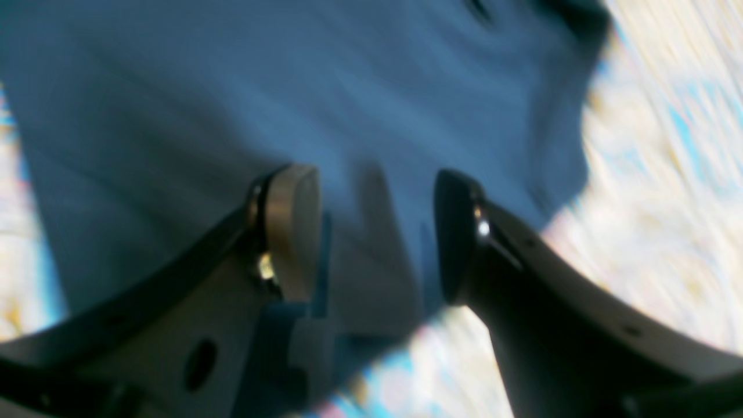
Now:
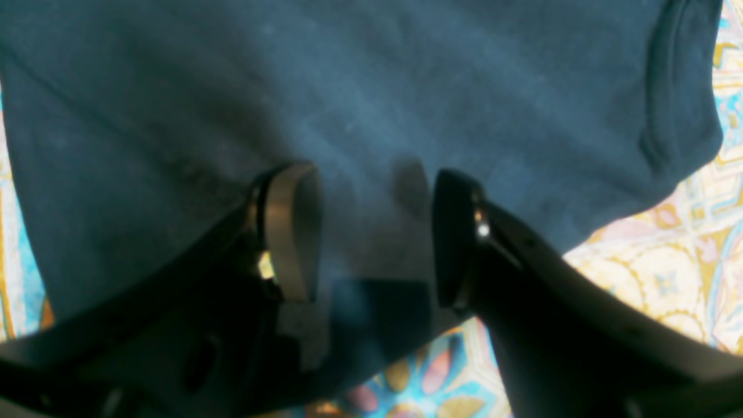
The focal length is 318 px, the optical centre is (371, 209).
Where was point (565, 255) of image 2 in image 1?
hidden
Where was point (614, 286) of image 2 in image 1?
hidden
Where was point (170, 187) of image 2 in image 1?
[156, 228]
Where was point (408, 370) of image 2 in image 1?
[359, 372]
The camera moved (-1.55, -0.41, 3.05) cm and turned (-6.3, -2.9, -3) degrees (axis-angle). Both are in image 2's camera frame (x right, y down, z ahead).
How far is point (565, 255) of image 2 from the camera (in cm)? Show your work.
Same point in image 1: hidden, so can't triangulate
Depth ≈ 12.9 cm
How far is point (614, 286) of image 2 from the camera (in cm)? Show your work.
Same point in image 1: hidden, so can't triangulate
Depth ≈ 13.3 cm
